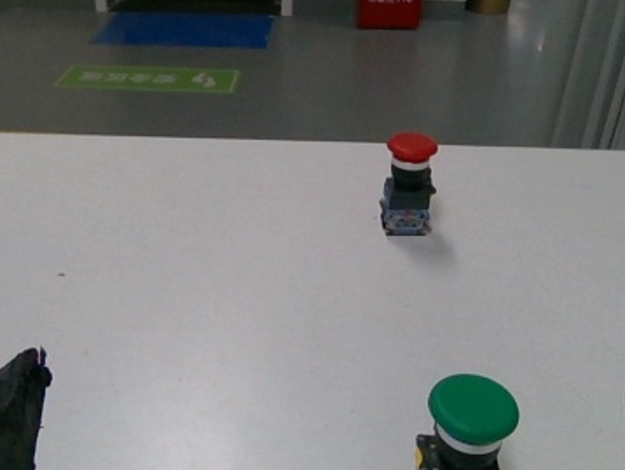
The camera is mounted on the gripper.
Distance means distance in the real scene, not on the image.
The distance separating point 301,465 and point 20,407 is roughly 29.4 centimeters.
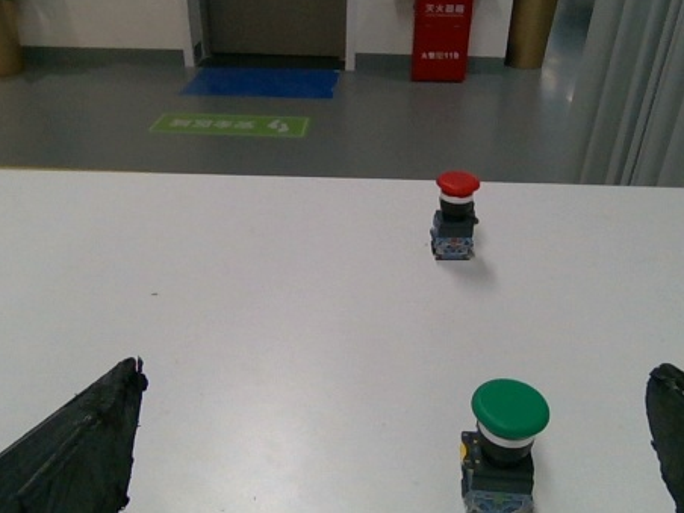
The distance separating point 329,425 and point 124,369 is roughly 30.5 centimeters.
